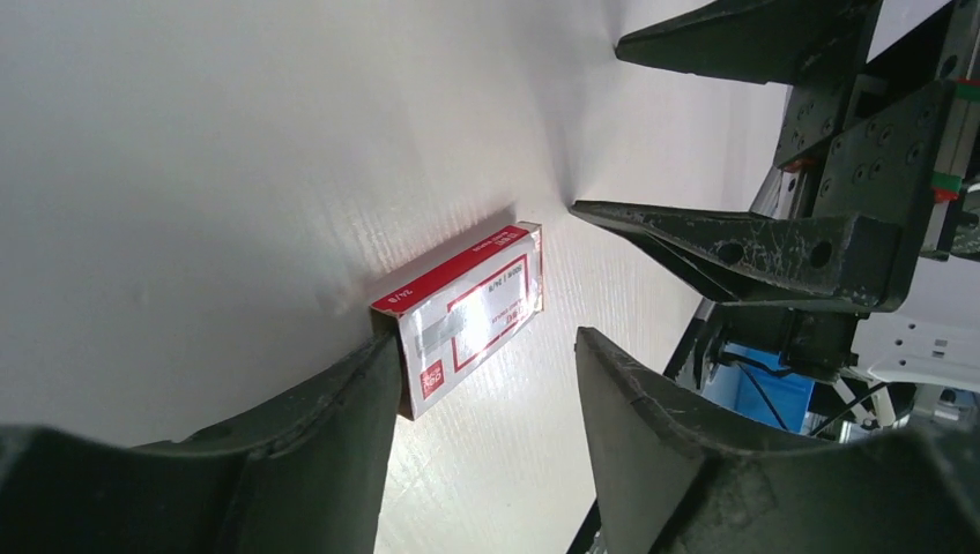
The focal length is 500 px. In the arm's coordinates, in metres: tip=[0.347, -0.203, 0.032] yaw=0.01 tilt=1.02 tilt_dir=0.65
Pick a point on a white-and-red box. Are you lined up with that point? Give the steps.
White-and-red box: pixel (467, 305)
Going straight down, the gripper lands at: (447, 325)
Offset right in the image ≈ 0.011 m
Offset up in the image ≈ 0.004 m
Image right, in the arm's axes = (cos(yaw), sin(yaw)) = (cos(0.01), sin(0.01)) = (1.000, 0.010)
Image up, in the arm's axes = (-sin(yaw), cos(yaw)) = (-0.010, 1.000)
Move = offset right · image right + offset up · image up = 0.011 · (1.000, 0.010) + 0.004 · (-0.010, 1.000) = (0.011, 0.004) m
Goal = tip + move = (0.347, -0.203) + (0.011, 0.004) = (0.358, -0.199) m
Length of the move = √(0.011² + 0.004²) = 0.012 m
Lined up (within 0.02 m)? 0.012 < 0.02, so yes
